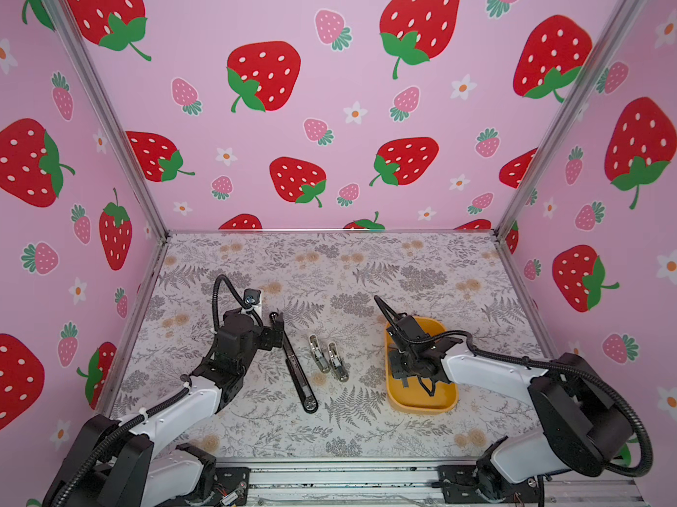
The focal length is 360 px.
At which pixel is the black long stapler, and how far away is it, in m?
(310, 404), 0.851 m
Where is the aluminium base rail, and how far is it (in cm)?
(392, 498), 74.3 cm
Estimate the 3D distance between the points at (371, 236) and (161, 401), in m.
0.880
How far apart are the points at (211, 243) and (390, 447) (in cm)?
82.6
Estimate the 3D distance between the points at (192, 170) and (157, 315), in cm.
44.7
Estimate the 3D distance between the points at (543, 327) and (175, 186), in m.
1.200
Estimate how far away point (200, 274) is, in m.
1.127
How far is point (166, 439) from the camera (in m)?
0.506
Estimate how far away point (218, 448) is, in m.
0.810
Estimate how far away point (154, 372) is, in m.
0.919
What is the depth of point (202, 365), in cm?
66.4
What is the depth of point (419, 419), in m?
0.845
